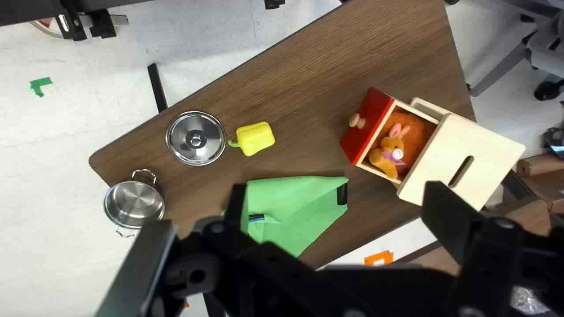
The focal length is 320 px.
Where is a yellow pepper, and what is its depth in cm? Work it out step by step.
Location: (255, 138)
Edges: (234, 146), (270, 128)
Size in pixels = sqrt((270 - 234)^2 + (146 - 128)^2) = 40 px
Actual size ≈ 7.2 cm
Depth = focal length * actual size / size in pixels = 320 * 7.2 / 40 = 57.6 cm
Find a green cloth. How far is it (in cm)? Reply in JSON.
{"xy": [295, 207], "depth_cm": 60.9}
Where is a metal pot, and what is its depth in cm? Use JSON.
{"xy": [134, 204], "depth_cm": 58.9}
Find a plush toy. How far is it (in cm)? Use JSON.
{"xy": [390, 151], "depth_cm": 45.3}
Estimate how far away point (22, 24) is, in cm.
107.1
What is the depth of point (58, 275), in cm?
152.6
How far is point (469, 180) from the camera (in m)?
0.47
